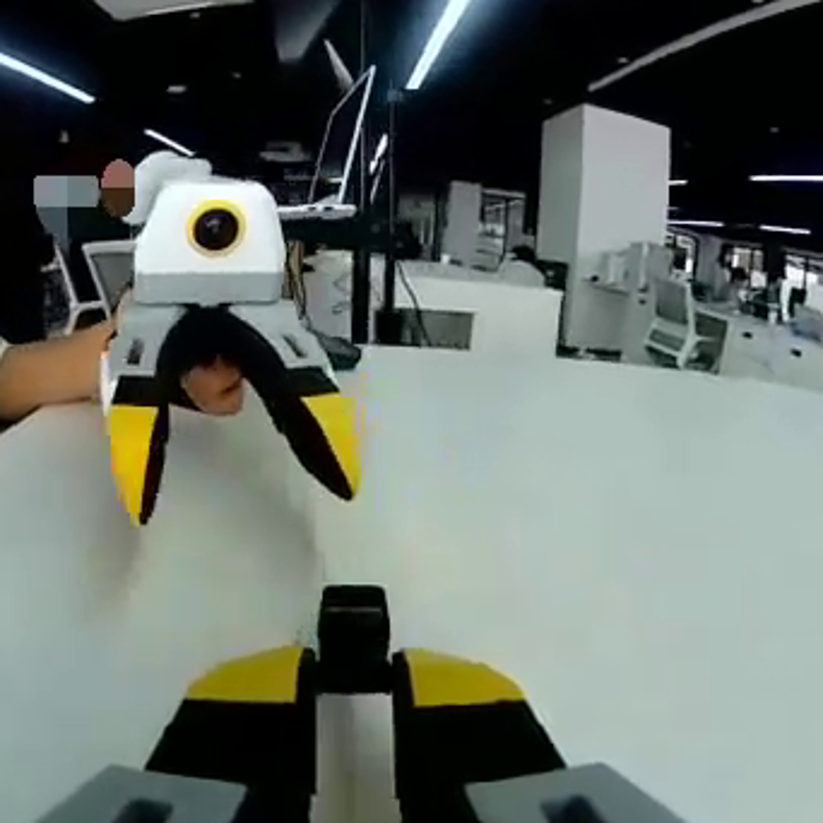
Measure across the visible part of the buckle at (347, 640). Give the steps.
True size ≈ 2.0 cm
Endpoints: (318, 640), (391, 640)
Size in pixels = 391 - 318 = 73 px
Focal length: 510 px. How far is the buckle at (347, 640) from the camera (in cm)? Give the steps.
Depth = focal length * true size / size in pixels = 510 * 2.0 / 73 = 14.0 cm
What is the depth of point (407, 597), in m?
0.192
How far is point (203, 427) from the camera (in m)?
0.358
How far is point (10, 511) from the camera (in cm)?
22.6
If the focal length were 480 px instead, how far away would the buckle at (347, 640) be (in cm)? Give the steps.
Depth = focal length * true size / size in pixels = 480 * 2.0 / 73 = 13.2 cm
